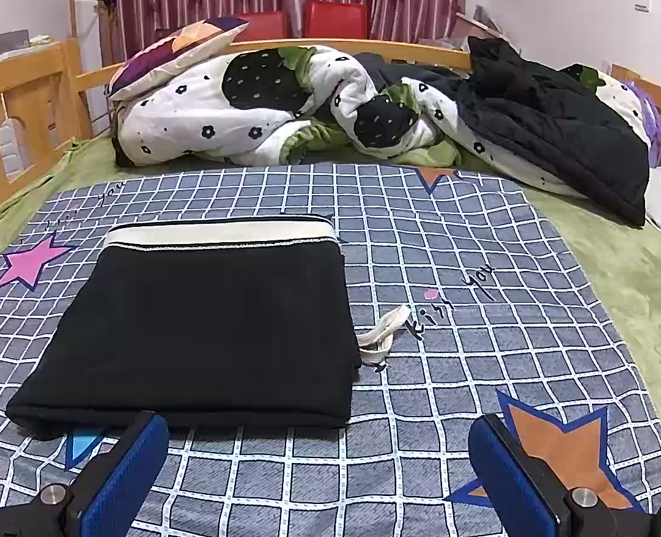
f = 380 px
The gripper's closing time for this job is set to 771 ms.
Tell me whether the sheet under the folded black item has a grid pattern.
Yes, it does.
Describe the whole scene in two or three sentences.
A folded black cloth item with a white band along its top edge lies on a grey-and-white checked sheet decorated with stars. Behind it, rumpled bedding with black and white patterns is piled against a wooden bed frame, with red chair backs and pinkish curtains beyond. Two blue-padded gripper fingers reach in from the bottom of the view.
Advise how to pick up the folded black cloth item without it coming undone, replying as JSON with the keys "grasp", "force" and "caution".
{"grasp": "pinch all the layers together at a folded edge", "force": "gentle but firm", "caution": "lift slowly and avoid catching the sheet underneath"}
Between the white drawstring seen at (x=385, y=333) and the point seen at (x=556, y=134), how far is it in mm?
660
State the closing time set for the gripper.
771 ms
